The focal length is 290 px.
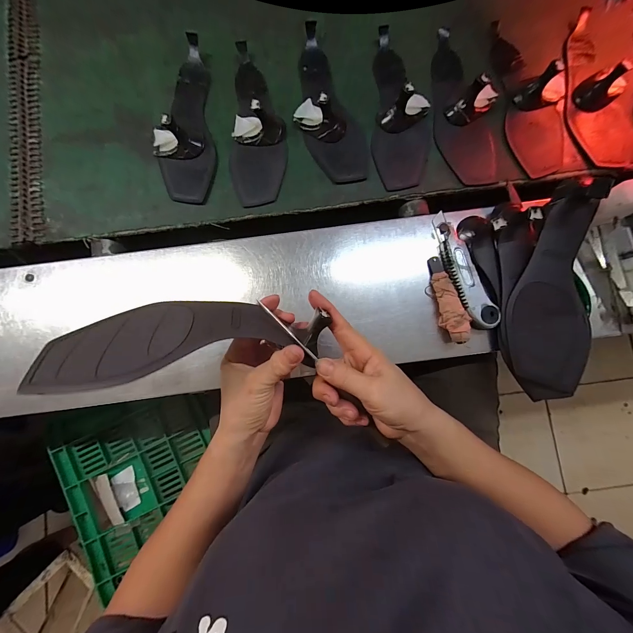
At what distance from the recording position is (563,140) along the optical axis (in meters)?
0.426

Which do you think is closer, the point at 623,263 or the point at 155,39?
the point at 623,263

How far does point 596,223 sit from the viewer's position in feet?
1.277

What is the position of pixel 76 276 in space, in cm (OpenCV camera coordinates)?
(-32.3, -5.3, 38.5)

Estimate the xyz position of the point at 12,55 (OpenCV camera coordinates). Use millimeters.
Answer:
(-467, -401, 440)

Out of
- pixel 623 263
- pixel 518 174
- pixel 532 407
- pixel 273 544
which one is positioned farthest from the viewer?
pixel 532 407

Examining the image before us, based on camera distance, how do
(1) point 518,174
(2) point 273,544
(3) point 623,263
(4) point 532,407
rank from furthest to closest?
1. (4) point 532,407
2. (1) point 518,174
3. (3) point 623,263
4. (2) point 273,544

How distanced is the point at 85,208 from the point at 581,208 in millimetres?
656

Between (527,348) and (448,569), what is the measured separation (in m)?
0.287

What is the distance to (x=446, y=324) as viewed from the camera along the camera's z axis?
0.365m

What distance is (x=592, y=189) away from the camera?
12.18 inches

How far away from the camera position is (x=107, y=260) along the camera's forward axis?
391 mm

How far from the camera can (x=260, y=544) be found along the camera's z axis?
19.7cm

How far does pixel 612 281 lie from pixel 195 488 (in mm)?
573

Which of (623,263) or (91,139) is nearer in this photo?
(623,263)

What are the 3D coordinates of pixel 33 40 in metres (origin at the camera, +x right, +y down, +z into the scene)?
(-0.444, -0.433, 0.449)

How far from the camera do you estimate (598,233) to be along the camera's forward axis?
394mm

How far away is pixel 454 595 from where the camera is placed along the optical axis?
0.164 m

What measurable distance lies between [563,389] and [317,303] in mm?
337

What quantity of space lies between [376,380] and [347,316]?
0.459 feet

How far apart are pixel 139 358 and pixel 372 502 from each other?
8.15 inches

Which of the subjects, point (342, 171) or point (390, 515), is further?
point (342, 171)

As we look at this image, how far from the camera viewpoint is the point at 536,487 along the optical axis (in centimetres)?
27.9
